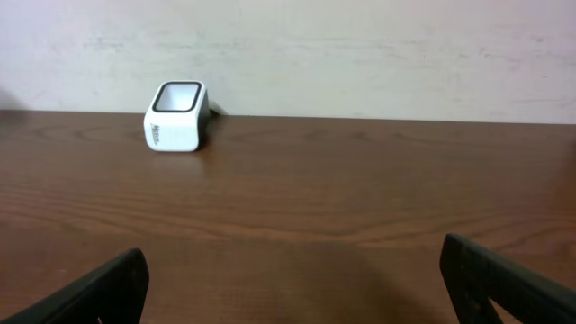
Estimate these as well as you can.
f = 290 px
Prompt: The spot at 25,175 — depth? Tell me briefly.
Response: Its depth is about 42.8 centimeters.

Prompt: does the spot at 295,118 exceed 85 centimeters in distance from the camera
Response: no

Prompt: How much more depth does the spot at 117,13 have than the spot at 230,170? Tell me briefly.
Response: It's 7.1 centimeters farther away.

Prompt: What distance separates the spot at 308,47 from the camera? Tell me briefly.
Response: About 52.7 centimeters from the camera.

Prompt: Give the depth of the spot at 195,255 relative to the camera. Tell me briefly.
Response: 30.6 centimeters from the camera.

